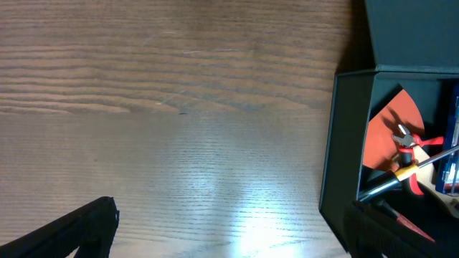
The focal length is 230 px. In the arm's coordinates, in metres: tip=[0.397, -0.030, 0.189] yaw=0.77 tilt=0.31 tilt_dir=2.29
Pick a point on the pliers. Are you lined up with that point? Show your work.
Pliers: at (410, 140)
Where the gripper would land: (227, 132)
Error right in the picture ≈ 0.201 m
Error up in the picture ≈ 0.000 m
Picture right, in the arm's axes = (cos(yaw), sin(yaw)) = (cos(0.77), sin(0.77)) = (0.718, 0.696)
Picture up, in the arm's axes = (-sin(yaw), cos(yaw)) = (-0.696, 0.718)
Move = error right × picture right + error up × picture up = 0.201 × (0.718, 0.696) + 0.000 × (-0.696, 0.718) = (0.144, 0.140) m
Target = tip + move = (0.397, -0.030) + (0.144, 0.140) = (0.541, 0.110) m
Length of the move = √(0.144² + 0.140²) = 0.201 m
Lined up (within 0.02 m)? 0.201 ≥ 0.02, so no
